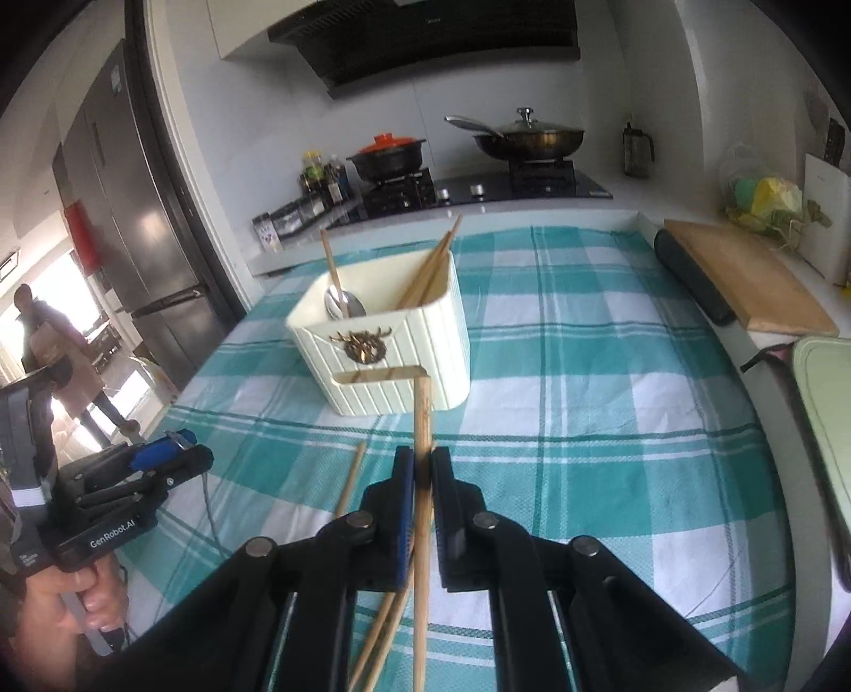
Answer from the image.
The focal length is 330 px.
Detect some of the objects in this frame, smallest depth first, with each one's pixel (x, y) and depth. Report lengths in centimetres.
- white knife holder: [367, 365]; 30.0 cm
- metal spoon: [333, 307]; 36.2 cm
- metal spoon: [461, 122]; 52.4 cm
- black frying pan: [527, 139]; 61.3 cm
- black pot: [390, 162]; 78.9 cm
- black gas stove: [417, 191]; 84.3 cm

